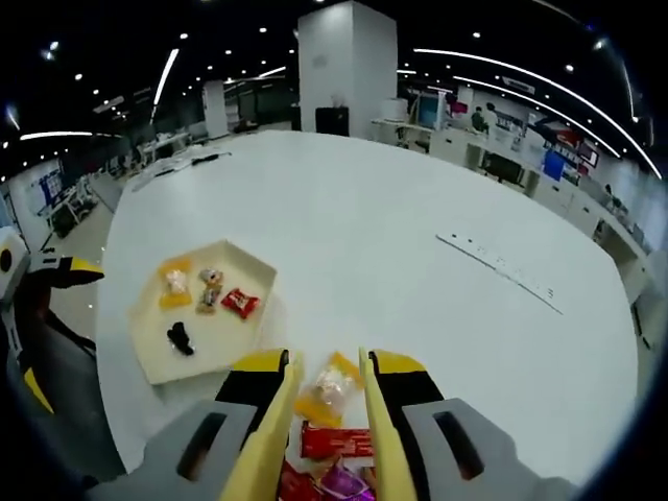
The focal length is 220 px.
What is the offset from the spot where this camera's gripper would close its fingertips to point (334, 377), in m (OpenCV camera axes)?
(-0.007, 0.061, 0.062)

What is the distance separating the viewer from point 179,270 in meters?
0.27

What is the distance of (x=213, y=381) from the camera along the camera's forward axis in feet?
0.58

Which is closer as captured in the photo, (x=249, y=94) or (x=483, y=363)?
(x=483, y=363)

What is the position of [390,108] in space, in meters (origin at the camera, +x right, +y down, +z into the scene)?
(0.701, -1.694, 2.057)

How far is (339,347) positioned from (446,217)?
358 millimetres

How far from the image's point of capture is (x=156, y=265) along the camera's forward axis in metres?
0.31

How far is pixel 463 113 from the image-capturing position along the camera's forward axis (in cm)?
411.3

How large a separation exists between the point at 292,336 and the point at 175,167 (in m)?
1.08

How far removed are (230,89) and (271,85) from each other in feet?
3.57

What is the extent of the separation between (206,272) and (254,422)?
0.895 feet

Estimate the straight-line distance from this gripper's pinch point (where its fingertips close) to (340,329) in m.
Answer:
0.11

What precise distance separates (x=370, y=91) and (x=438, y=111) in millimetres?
1100

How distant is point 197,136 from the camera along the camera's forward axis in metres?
4.11

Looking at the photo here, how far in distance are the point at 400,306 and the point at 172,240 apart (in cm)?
43.3

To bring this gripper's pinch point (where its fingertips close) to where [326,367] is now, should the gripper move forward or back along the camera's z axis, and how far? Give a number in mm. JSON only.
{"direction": "forward", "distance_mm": 69}

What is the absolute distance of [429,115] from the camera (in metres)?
1.76

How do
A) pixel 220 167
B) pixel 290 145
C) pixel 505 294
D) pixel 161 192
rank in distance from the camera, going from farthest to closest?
pixel 290 145, pixel 220 167, pixel 161 192, pixel 505 294

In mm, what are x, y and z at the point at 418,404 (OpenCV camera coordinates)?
(31, 53, 61)

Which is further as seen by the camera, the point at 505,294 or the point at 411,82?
the point at 411,82

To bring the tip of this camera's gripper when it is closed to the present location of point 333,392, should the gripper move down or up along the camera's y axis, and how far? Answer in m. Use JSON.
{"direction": "down", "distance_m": 0.072}

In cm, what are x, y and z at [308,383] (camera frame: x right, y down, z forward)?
(-2.0, 12.1, 18.3)

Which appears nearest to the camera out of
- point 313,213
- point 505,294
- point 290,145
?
point 505,294

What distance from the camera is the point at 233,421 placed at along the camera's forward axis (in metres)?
0.05

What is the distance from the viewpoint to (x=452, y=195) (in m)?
0.51

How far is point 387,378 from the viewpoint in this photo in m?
0.08

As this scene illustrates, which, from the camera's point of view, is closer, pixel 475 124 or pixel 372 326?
pixel 372 326
